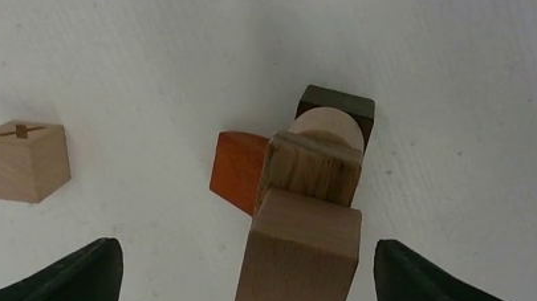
1. Which horizontal side of the robot's hand does the tan cube near x=21, y=155 occupy in the photo?
left
2. To get to the tan cube near x=21, y=155, must the small orange block near x=240, y=151 move right or left in the picture?
left
